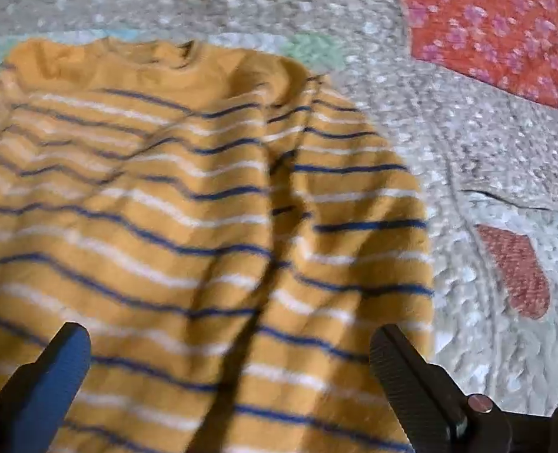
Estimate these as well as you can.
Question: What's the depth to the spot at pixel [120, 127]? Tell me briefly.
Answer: It's roughly 284 mm from the lens.

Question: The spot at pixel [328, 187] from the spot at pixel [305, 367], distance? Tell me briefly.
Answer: About 111 mm apart.

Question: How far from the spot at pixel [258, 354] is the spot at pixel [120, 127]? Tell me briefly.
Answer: About 234 mm apart.

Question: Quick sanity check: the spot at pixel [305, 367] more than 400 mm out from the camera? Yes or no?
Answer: No.

